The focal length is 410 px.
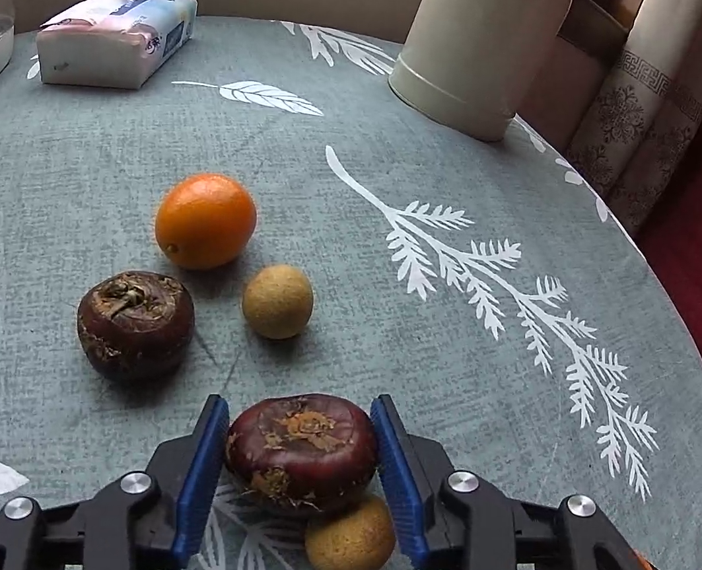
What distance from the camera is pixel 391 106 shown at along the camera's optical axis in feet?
1.025

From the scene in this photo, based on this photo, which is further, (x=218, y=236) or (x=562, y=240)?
(x=562, y=240)

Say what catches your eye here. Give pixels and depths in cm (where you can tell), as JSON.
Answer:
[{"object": "cream thermos jug", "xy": [486, 24], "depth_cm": 26.8}, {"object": "water chestnut", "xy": [300, 454]}, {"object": "patterned curtain", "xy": [638, 135]}, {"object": "longan", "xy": [350, 539], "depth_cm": 9.3}]

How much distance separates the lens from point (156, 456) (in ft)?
0.268

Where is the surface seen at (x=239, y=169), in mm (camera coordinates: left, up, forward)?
(57, 61, 201)

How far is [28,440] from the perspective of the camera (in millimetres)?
93

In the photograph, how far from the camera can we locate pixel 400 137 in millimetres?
273

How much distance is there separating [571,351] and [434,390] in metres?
0.098

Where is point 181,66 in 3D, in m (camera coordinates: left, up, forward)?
(0.130, 0.180, 0.274)

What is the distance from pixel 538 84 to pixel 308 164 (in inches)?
28.09

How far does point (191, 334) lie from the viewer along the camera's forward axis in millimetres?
128

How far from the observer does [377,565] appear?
94 millimetres

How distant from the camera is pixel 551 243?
0.262 meters

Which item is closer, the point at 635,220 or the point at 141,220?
the point at 141,220

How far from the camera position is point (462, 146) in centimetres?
29.8

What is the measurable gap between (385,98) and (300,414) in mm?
298

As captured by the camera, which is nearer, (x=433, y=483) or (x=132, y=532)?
(x=132, y=532)

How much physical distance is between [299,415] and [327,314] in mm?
61
